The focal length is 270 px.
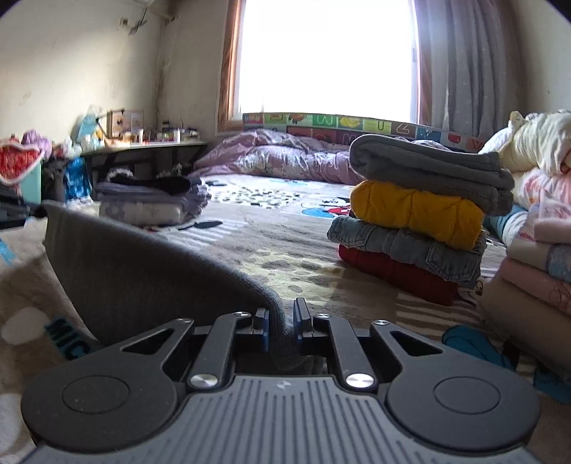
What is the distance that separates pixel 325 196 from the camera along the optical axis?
3.110 ft

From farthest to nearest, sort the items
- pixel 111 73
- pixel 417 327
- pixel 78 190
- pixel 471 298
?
pixel 111 73 > pixel 78 190 > pixel 471 298 > pixel 417 327

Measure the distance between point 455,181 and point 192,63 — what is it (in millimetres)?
2328

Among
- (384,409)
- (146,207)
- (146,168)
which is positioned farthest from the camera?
(146,168)

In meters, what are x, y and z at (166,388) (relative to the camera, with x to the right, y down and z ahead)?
(-0.027, 0.034, 0.051)

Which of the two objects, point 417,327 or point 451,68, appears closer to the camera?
point 417,327

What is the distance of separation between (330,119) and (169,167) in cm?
142.6

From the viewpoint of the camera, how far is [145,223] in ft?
1.69

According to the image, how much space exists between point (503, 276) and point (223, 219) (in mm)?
534

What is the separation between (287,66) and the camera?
167.2 centimetres

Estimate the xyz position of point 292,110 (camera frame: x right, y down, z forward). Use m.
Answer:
(0.074, -0.943, 1.763)

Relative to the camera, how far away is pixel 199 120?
1.95 meters

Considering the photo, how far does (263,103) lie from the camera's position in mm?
1814

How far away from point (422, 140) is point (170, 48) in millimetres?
2265

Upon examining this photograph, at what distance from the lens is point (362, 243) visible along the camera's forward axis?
1.148 ft

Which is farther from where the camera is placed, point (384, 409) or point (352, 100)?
point (352, 100)

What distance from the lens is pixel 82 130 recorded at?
134.4 centimetres

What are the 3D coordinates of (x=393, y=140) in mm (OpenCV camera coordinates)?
(150, -135, 317)

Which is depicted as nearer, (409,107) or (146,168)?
(409,107)

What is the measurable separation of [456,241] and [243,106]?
1980 mm

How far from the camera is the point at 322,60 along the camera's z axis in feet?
5.20

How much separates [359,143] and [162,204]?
406 millimetres

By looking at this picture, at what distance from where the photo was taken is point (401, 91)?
1.48 metres
